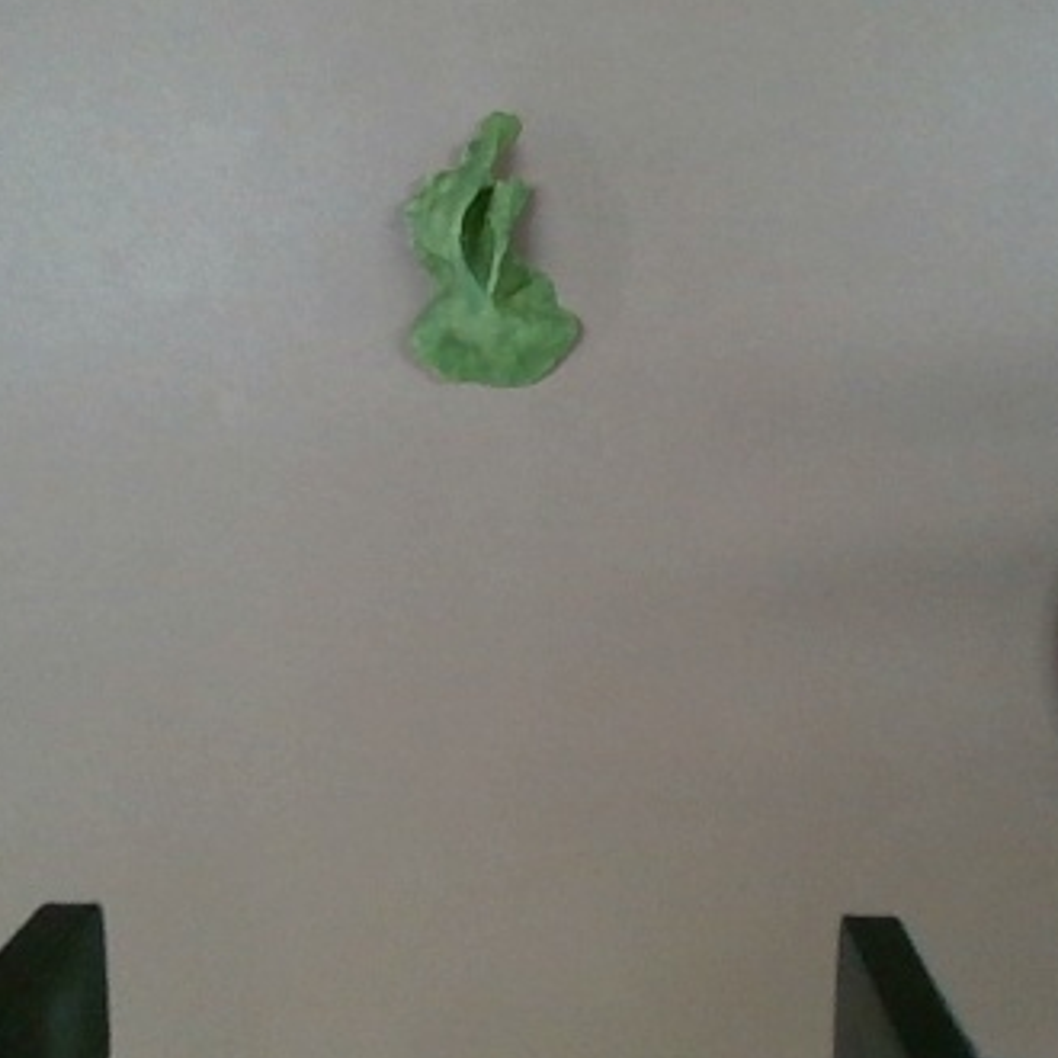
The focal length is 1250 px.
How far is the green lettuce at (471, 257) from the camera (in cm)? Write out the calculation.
True size ≈ 10.4 cm
Opposite edges: (446, 170), (509, 386)
Apparent size = √((509 − 446)² + (386 − 170)²) = 225 px
Depth = focal length × true size ÷ apparent size = 1250 × 10.4 ÷ 225 = 57.8 cm
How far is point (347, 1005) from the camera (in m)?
0.667
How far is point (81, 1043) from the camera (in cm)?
14.5
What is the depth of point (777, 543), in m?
0.621
